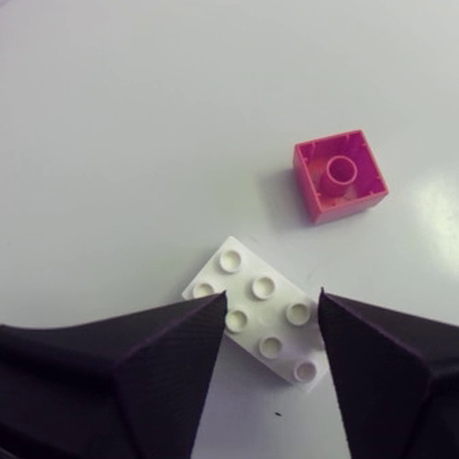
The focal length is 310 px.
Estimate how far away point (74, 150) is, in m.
0.15
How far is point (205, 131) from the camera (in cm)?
15.0
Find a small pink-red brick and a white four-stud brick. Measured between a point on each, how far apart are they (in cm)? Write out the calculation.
Small pink-red brick: at (338, 176), depth ~ 13.0 cm
White four-stud brick: at (260, 309), depth ~ 11.7 cm
Offset across the image ~ 6.2 cm
Depth offset = 13.0 - 11.7 = 1.3 cm
Distance = sqrt(offset across the image**2 + depth offset**2) = sqrt(6.2**2 + 1.3**2) = 6.3 cm
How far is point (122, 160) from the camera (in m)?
0.15
